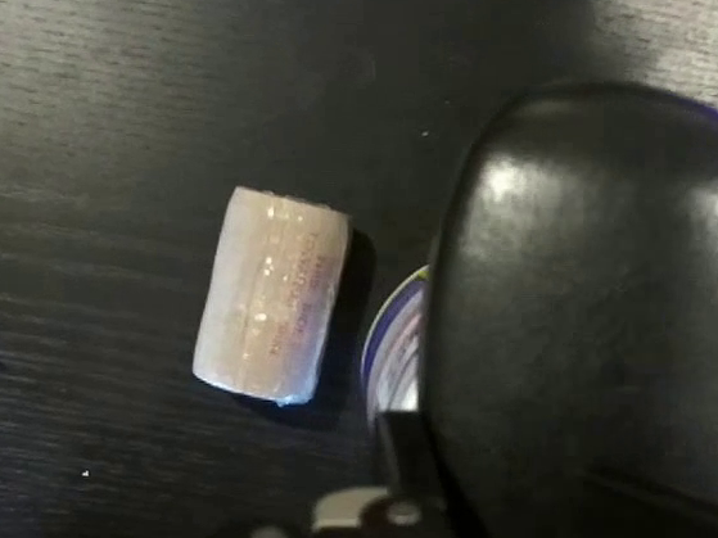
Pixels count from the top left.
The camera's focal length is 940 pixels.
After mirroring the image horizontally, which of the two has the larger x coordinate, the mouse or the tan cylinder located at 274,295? the tan cylinder
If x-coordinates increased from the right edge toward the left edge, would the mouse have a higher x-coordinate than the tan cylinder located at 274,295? no
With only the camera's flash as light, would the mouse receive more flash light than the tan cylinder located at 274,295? yes
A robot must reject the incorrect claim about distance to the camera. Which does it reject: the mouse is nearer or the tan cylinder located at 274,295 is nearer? the tan cylinder is nearer
